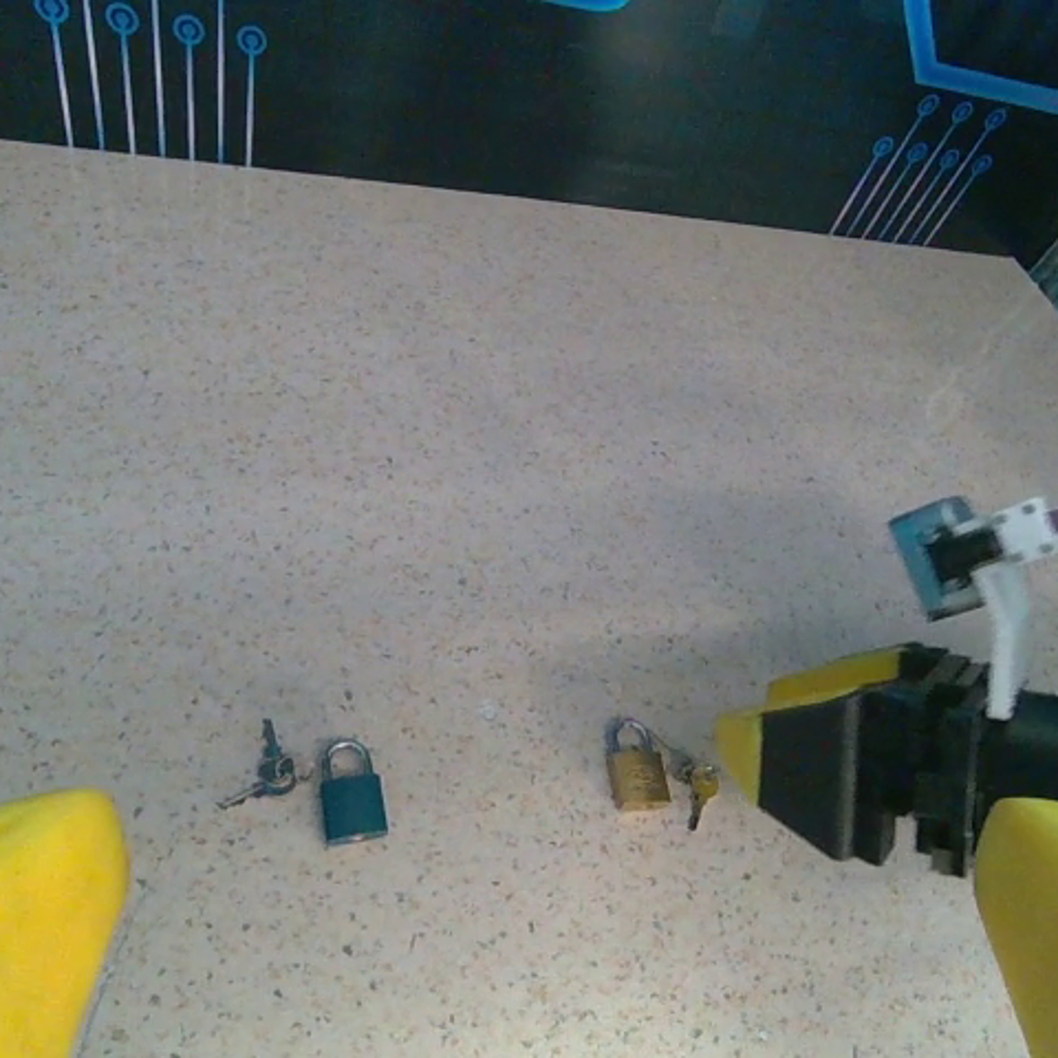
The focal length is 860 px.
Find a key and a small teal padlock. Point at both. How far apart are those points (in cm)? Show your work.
Key: at (704, 781), depth ≈ 40.0 cm
Small teal padlock: at (351, 799), depth ≈ 34.7 cm
Difference in the image plane ≈ 15.4 cm
Depth difference = 40.0 - 34.7 = 5.3 cm
Straight-line distance = √(difference in the image plane² + depth difference²) = √(15.4² + 5.3²) = 16.3 cm
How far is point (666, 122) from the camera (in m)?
0.647
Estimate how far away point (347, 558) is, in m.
0.426
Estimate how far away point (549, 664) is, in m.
0.423
